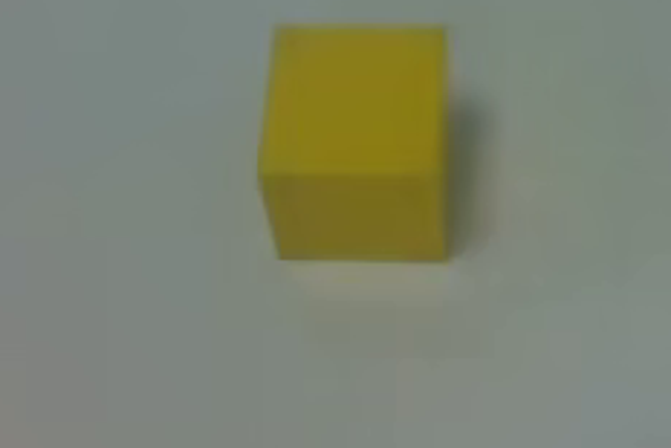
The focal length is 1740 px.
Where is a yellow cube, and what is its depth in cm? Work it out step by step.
Location: (354, 128)
Edge pixels: (352, 27), (352, 258)
Span in pixels = 258 - 27 = 231 px
Actual span ≈ 5.3 cm
Distance = focal length · actual span / span in pixels = 1740 · 5.3 / 231 = 39.9 cm
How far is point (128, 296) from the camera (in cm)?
40.5
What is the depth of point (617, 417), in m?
0.38
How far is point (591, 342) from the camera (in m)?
0.39
